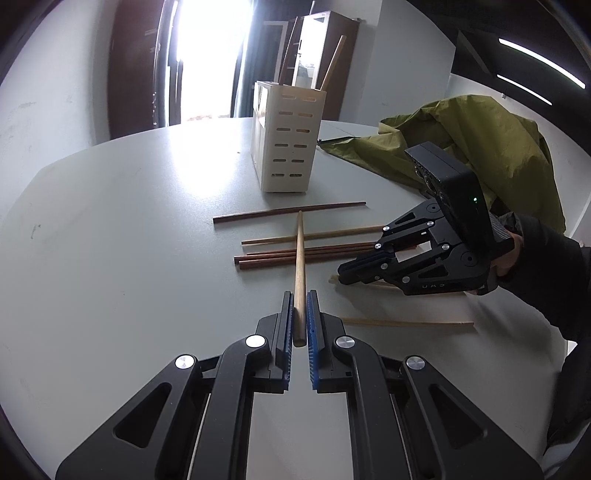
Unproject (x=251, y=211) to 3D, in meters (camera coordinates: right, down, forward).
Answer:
(-0.062, -0.042, 0.293)

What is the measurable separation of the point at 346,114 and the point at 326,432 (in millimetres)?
2620

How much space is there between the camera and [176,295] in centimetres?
18.0

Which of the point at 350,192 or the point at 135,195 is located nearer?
the point at 135,195

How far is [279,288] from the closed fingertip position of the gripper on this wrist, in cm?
8.0

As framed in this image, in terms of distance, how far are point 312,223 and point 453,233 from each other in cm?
17.9

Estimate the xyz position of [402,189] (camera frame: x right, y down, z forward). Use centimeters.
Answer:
(22.4, -11.7, 44.9)

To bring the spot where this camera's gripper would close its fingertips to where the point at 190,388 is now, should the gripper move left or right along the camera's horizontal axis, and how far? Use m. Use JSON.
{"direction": "left", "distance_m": 0.032}

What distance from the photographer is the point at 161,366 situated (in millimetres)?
128

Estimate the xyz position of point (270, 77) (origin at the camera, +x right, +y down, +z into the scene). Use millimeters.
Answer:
(-385, -2238, 2451)

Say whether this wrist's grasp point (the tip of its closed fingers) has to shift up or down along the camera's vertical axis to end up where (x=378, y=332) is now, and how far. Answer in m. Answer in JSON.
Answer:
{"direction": "down", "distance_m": 0.045}

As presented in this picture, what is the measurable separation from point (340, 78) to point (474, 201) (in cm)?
253.5

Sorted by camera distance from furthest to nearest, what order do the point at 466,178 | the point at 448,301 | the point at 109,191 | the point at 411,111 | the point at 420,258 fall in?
1. the point at 411,111
2. the point at 109,191
3. the point at 448,301
4. the point at 420,258
5. the point at 466,178

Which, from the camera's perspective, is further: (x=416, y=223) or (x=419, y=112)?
(x=419, y=112)

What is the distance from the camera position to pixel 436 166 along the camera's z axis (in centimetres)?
11.9

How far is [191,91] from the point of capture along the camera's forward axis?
7.503 ft

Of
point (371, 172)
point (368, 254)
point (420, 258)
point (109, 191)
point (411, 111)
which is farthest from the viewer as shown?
point (411, 111)

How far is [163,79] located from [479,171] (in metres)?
3.08

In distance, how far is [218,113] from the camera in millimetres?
2721

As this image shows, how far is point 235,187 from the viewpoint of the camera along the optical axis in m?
0.34

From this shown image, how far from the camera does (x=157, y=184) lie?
1.037 ft

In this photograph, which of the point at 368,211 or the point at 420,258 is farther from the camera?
the point at 368,211

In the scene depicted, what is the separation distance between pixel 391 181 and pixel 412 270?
14.48 inches

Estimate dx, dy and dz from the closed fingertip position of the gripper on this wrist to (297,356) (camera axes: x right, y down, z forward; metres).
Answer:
(-0.001, 0.052, 0.029)

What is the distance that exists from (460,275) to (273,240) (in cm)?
19.0

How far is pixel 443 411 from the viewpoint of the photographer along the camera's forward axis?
4.2 centimetres

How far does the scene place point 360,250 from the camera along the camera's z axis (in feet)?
0.86
